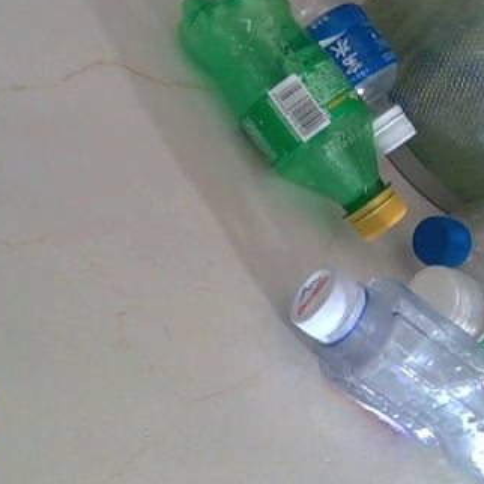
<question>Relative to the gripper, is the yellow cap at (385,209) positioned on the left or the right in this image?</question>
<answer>Right</answer>
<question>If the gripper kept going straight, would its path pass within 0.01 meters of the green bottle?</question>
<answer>No</answer>
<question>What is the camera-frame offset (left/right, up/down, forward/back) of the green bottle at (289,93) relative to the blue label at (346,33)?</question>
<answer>Left by 0.035 meters, then down by 0.042 meters, then back by 0.051 meters</answer>
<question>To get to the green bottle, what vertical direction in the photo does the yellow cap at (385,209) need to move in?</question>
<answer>Up</answer>
